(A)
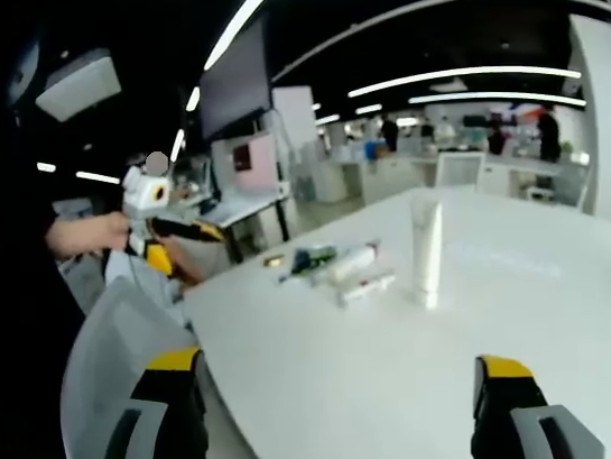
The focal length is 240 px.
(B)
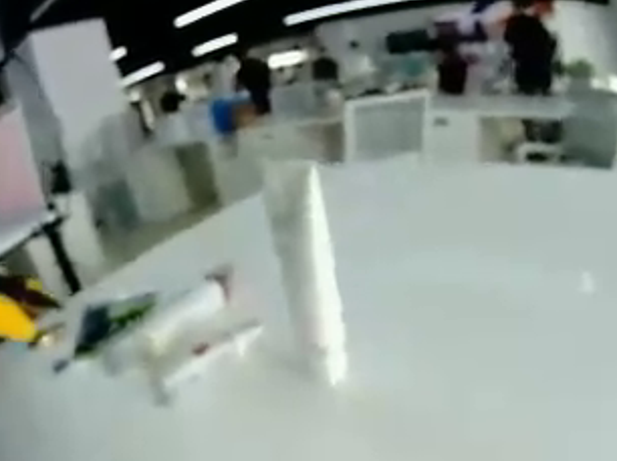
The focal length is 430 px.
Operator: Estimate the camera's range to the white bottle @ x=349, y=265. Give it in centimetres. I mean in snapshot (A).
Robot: 49
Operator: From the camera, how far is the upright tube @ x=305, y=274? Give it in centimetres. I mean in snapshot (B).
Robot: 32
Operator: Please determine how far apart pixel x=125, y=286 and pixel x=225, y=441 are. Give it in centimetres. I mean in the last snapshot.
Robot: 43
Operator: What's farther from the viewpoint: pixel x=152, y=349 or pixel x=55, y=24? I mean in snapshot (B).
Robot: pixel x=55, y=24
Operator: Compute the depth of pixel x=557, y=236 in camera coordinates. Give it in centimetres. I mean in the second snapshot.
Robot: 55
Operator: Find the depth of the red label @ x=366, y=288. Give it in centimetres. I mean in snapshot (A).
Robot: 41
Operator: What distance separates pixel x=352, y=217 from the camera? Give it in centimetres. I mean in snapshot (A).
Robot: 90
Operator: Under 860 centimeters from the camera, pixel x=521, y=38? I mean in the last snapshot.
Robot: yes
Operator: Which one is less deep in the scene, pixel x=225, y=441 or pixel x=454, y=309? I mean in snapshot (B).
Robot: pixel x=225, y=441
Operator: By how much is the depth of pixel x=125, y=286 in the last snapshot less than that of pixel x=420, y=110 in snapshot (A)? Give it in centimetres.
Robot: 379
